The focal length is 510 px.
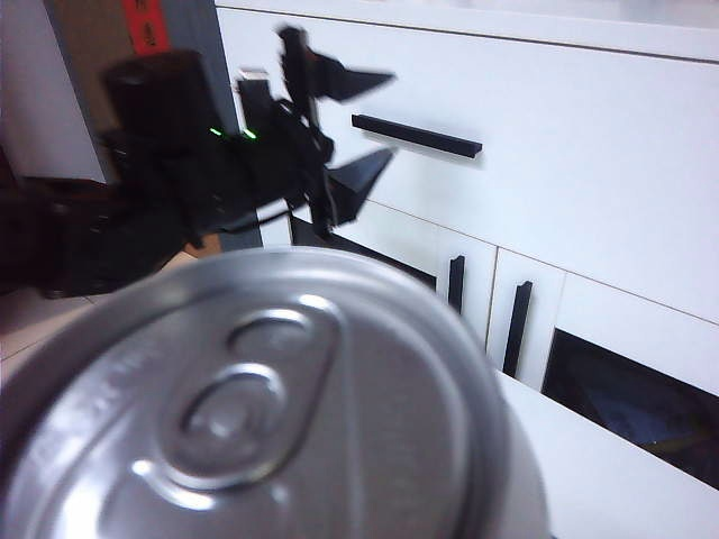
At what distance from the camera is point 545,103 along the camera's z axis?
41.5 cm

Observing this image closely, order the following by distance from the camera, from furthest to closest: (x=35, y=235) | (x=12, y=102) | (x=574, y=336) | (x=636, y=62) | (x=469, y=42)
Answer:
(x=12, y=102) → (x=574, y=336) → (x=469, y=42) → (x=636, y=62) → (x=35, y=235)

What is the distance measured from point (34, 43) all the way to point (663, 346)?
199.0cm

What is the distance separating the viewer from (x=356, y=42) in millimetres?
516

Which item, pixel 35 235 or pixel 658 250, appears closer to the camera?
pixel 35 235

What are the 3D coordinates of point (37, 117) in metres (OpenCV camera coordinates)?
(-1.173, -0.538, 1.831)

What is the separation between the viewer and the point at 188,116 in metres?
0.299

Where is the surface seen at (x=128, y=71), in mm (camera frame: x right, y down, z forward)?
(-134, -111, 290)

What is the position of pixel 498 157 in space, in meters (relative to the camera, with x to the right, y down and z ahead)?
(0.121, -0.101, 0.469)

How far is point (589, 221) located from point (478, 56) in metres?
0.170

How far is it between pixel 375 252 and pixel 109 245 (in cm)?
39.0

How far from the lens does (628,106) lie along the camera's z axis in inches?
14.76

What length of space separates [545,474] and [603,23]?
355 millimetres

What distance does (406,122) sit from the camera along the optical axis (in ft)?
1.712

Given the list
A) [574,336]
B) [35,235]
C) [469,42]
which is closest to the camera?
[35,235]

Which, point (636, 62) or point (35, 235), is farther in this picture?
point (636, 62)

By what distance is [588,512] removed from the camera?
40.7 cm

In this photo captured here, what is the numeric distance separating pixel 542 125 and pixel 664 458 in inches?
13.13

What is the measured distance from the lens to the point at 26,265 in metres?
0.268

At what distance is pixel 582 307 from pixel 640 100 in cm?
19.6

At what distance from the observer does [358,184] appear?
429 mm

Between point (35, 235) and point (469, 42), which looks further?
point (469, 42)

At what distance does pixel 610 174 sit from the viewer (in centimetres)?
40.8
